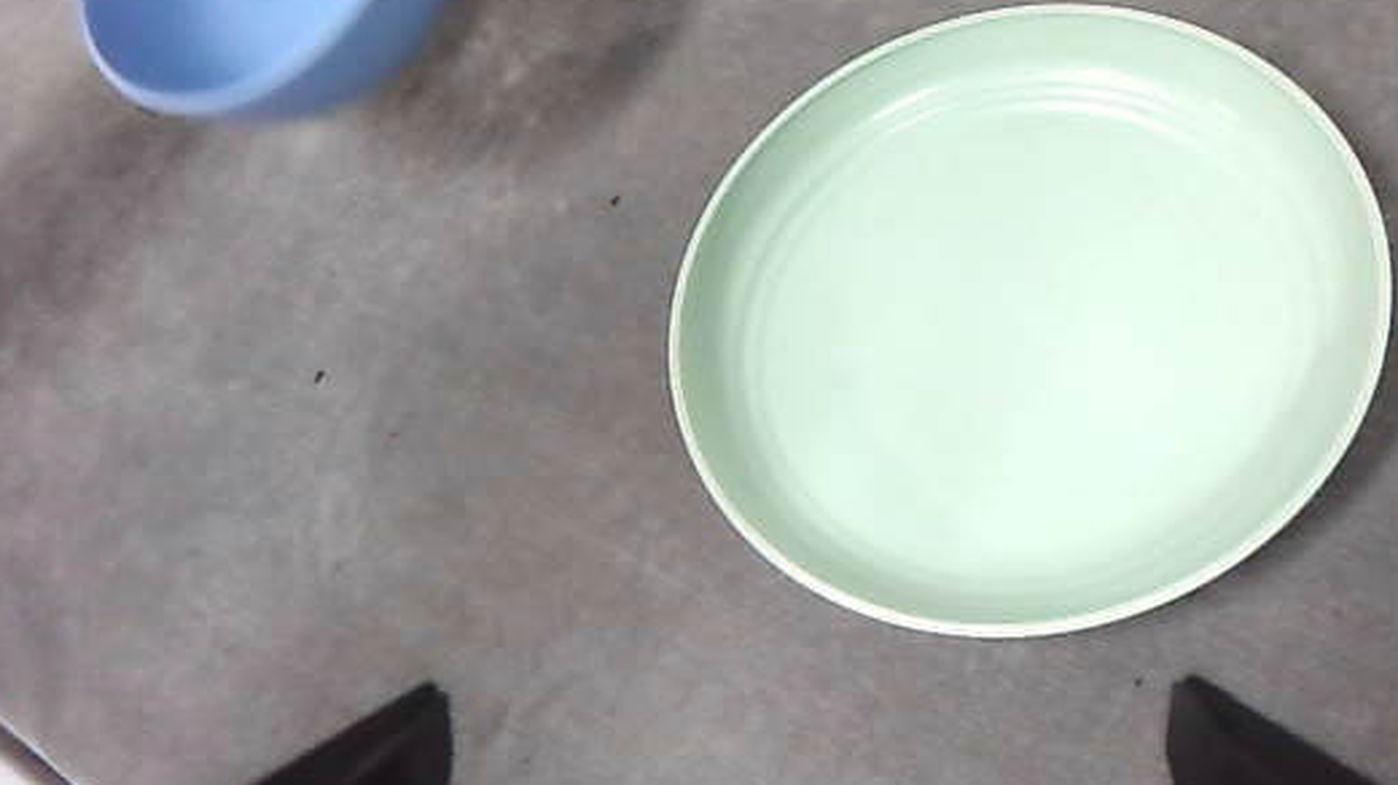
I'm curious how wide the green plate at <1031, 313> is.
The estimated width of the green plate at <1031, 313> is 19.8 cm.
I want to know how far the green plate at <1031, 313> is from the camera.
The distance from the camera to the green plate at <1031, 313> is 36.0 cm.
